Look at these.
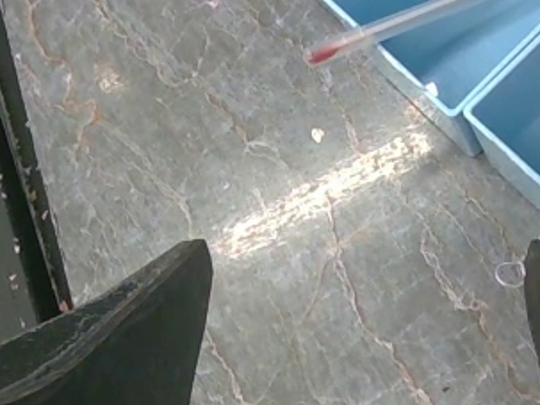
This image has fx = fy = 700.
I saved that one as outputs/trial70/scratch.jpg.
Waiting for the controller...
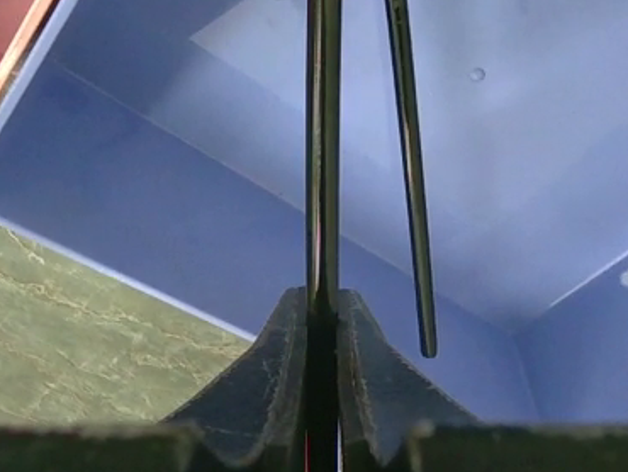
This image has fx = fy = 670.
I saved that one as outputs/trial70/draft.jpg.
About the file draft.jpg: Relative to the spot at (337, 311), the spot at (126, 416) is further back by 23.1 cm.
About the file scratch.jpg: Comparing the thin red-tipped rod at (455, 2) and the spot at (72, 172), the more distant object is the spot at (72, 172).
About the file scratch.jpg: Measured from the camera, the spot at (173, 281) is 13.0 cm away.
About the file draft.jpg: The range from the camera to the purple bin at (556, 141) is 23.1 cm.
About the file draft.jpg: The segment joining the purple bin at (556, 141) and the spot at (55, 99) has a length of 16.6 cm.
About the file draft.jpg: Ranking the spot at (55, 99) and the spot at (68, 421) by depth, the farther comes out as the spot at (68, 421).
